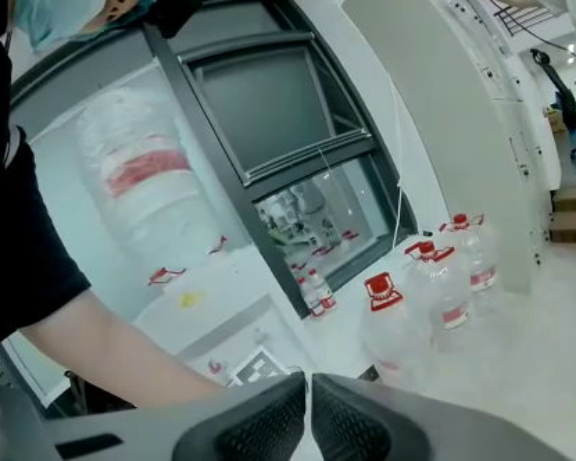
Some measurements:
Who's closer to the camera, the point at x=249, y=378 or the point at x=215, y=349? the point at x=249, y=378
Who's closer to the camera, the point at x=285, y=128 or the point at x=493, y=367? the point at x=493, y=367
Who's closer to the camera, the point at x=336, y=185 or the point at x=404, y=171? the point at x=404, y=171
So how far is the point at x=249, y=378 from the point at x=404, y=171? approx. 1396 mm
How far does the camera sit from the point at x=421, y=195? approx. 1181 mm
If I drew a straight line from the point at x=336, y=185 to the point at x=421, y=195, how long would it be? approx. 573 mm
